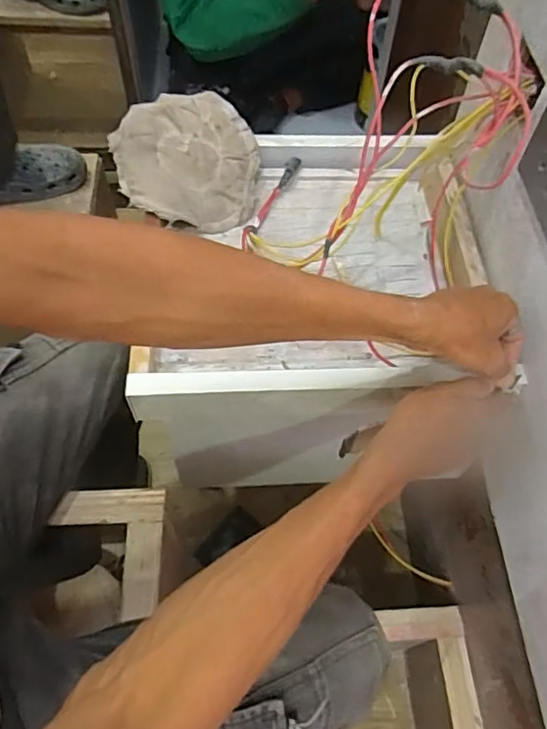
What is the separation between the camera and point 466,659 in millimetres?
699

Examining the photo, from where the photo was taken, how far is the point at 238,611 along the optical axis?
0.346 meters

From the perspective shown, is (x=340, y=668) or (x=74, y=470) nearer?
(x=340, y=668)

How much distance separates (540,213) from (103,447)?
0.559m

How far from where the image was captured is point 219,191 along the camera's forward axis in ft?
2.107

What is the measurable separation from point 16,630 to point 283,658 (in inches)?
8.54

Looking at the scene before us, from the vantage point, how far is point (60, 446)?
57.1cm

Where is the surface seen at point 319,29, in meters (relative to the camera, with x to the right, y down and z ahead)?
(0.112, -0.814, 1.370)

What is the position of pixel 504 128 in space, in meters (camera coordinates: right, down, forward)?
(0.222, -0.227, 0.533)

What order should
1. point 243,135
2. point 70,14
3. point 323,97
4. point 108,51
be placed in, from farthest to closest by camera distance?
point 108,51
point 323,97
point 70,14
point 243,135

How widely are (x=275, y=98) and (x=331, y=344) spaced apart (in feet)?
3.227

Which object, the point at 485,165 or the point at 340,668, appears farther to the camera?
the point at 485,165

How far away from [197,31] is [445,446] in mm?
858

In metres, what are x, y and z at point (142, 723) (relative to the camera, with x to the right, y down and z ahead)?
(-0.069, 0.189, 0.297)

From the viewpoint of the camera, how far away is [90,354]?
594 millimetres

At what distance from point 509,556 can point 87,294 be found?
0.459 metres

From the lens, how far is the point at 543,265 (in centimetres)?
48.1

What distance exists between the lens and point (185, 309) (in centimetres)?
34.3

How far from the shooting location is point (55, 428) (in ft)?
1.855

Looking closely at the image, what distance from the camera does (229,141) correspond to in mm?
657

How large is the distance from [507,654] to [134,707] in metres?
0.459

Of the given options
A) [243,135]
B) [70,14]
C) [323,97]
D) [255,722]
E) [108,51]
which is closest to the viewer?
[255,722]
